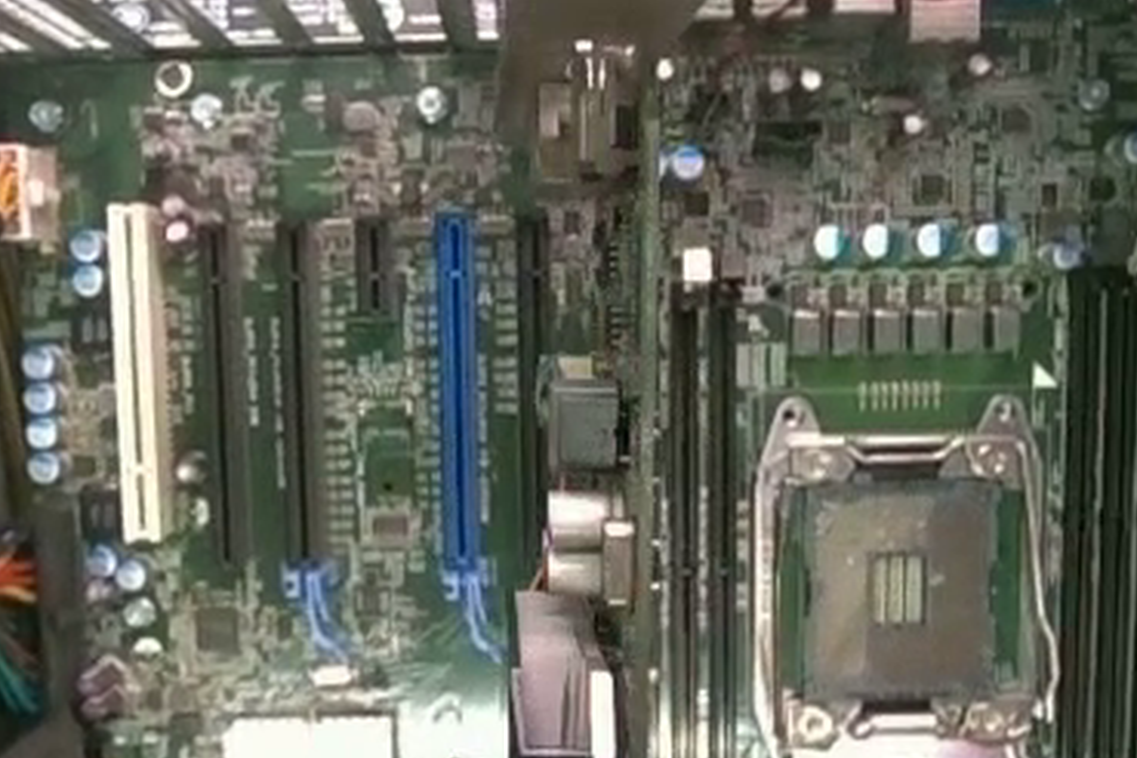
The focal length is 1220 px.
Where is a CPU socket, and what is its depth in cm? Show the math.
Location: (898, 580)
Edges: (753, 588), (1043, 588)
Apparent size = 1043 − 753 = 290 px
Actual size ≈ 7.8 cm
Depth = focal length × actual size / apparent size = 1220 × 7.8 / 290 = 32.8 cm
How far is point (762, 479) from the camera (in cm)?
32.0
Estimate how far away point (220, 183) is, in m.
0.32
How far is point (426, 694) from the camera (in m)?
0.33
